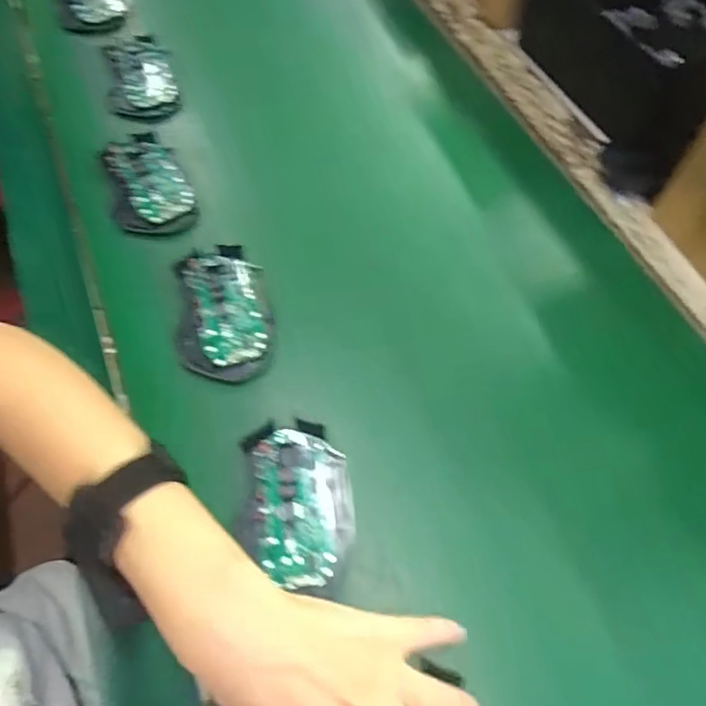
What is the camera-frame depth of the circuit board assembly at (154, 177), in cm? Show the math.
Opposite edges: (137, 132), (161, 236)
Actual span across the view ≈ 9.4 cm
Span in pixels = √((161 - 137)² + (236 - 132)²) = 107 px
Focal length ≈ 580 px
Distance from the camera = focal length · actual span / span in pixels = 580 · 9.4 / 107 = 51.0 cm
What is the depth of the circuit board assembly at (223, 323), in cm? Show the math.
Opposite edges: (223, 244), (223, 383)
Actual span across the view ≈ 10.5 cm
Span in pixels = 383 - 244 = 139 px
Distance from the camera = focal length · actual span / span in pixels = 580 · 10.5 / 139 = 43.8 cm
